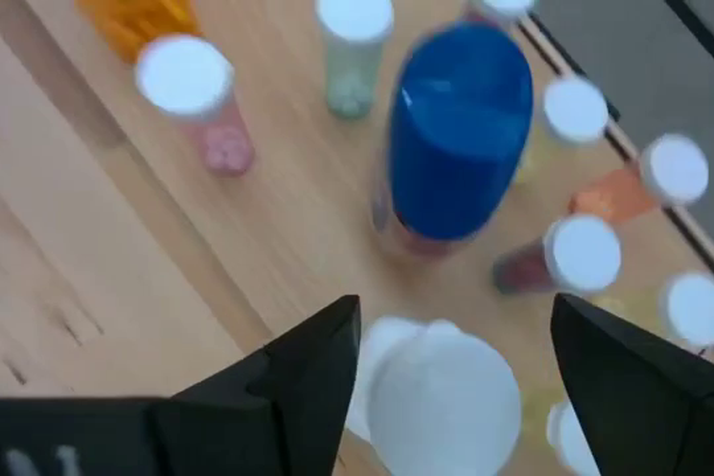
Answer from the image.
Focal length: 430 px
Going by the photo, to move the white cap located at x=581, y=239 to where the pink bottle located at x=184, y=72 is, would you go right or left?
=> left
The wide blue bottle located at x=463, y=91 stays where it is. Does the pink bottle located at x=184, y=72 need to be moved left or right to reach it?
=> right
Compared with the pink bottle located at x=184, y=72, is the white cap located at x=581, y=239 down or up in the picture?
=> down
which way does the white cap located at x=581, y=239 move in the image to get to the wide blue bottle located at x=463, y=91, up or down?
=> up
